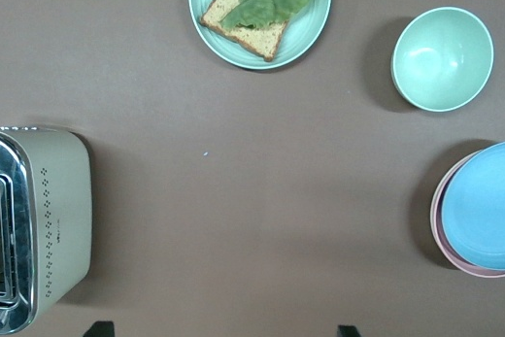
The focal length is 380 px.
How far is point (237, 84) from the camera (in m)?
0.567
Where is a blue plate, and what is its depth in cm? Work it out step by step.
Location: (500, 199)
Edge pixels: (499, 144), (499, 269)
Span in pixels = 269 − 144 = 125 px
Physical span ≈ 19.1 cm
Distance = focal length × physical span / span in pixels = 380 × 19.1 / 125 = 58.1 cm
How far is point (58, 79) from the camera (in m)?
0.570
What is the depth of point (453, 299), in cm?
62.3
